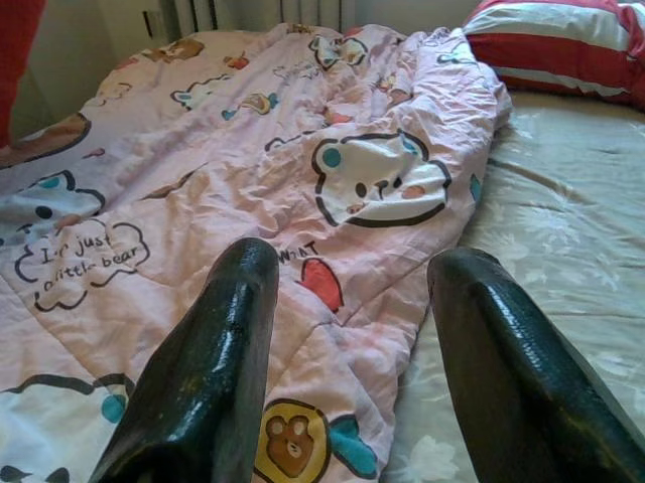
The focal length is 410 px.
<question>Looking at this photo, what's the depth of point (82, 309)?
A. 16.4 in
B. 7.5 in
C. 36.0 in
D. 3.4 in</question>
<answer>A</answer>
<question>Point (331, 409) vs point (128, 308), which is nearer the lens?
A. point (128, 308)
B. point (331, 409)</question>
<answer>B</answer>
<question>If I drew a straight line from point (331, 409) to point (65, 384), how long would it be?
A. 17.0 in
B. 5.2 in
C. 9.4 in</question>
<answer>C</answer>
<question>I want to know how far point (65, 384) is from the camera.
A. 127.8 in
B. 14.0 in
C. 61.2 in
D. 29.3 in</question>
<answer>B</answer>
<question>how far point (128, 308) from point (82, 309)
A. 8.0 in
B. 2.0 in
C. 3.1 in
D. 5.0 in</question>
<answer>B</answer>
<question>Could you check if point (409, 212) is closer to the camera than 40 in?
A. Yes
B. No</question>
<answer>A</answer>
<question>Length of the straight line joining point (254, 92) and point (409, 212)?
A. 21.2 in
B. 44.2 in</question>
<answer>A</answer>
